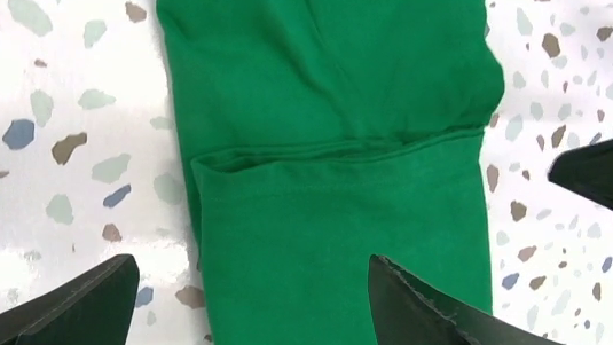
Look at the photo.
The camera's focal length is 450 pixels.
Along where the gripper points, the separation between its tips and the green cloth at [338, 77] is 5.4 in.
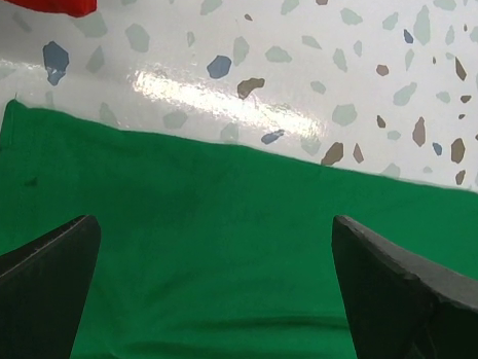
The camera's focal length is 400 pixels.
Along where the gripper points, the separation between its tips and the green cloth at [214, 304] is 0.6 in.
